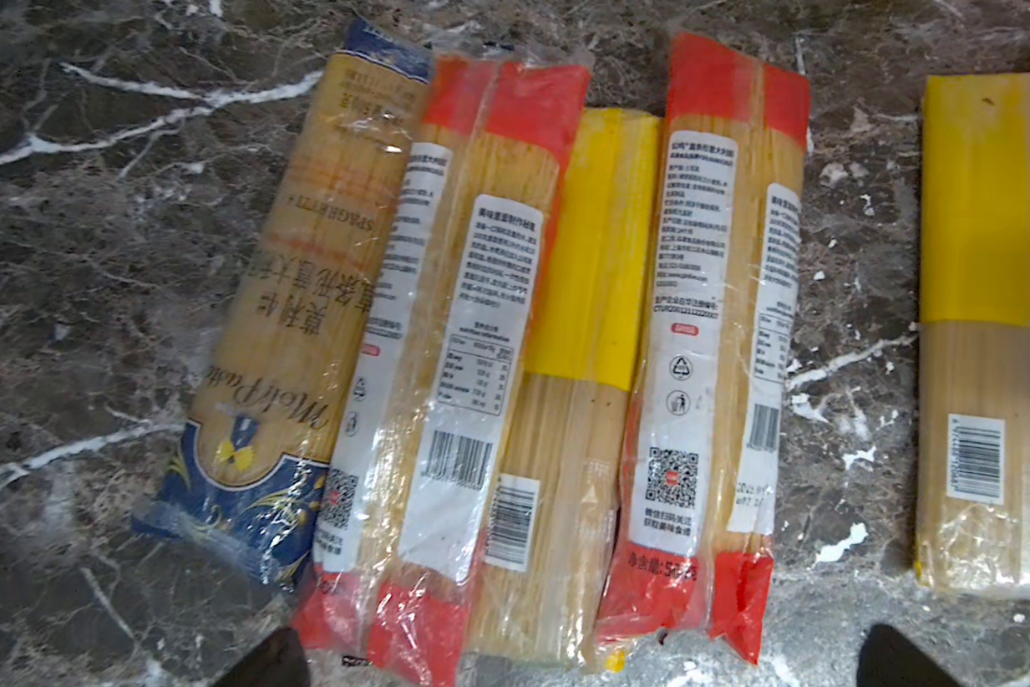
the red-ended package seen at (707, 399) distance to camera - 0.260 m.
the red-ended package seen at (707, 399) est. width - 0.071 m.
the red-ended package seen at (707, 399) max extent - 0.264 m.
